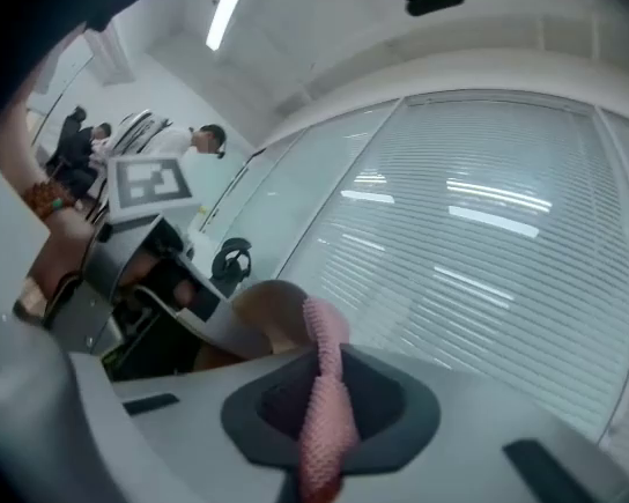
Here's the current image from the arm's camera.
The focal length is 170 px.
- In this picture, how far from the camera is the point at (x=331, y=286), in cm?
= 54.0
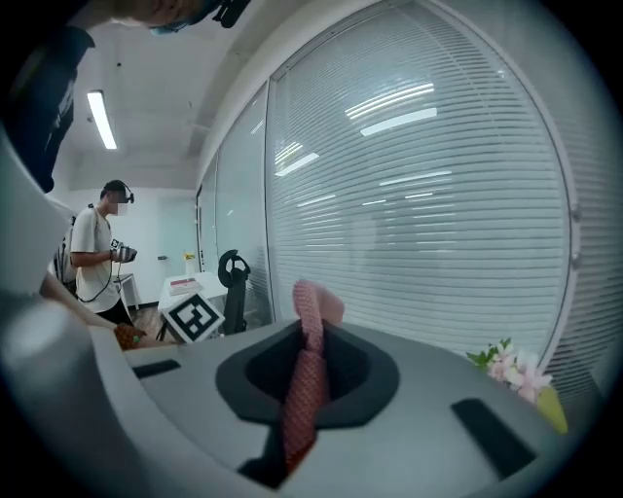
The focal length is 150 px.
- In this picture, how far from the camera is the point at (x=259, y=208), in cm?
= 76.5
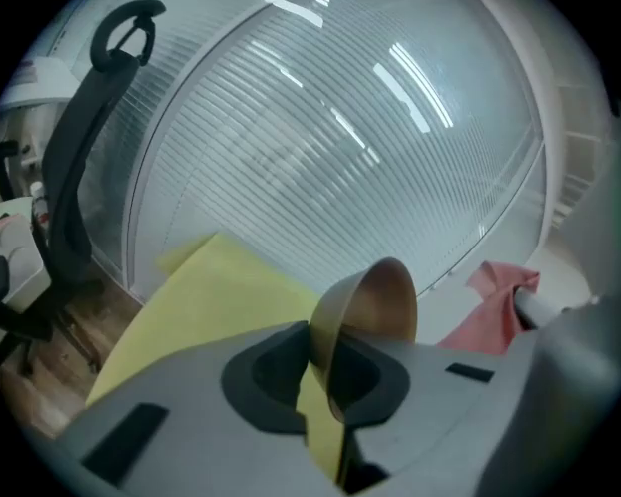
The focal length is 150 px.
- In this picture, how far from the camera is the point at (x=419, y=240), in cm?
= 44.6
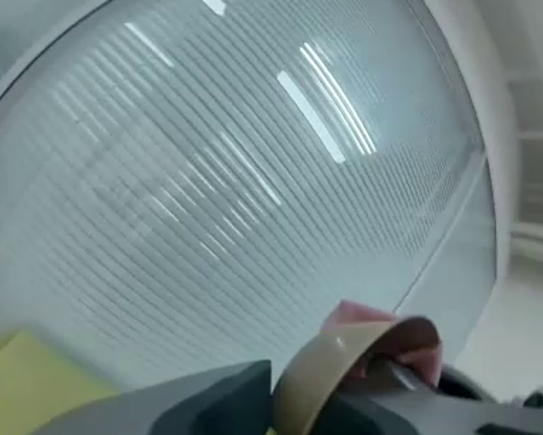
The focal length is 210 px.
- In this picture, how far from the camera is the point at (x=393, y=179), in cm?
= 56.9
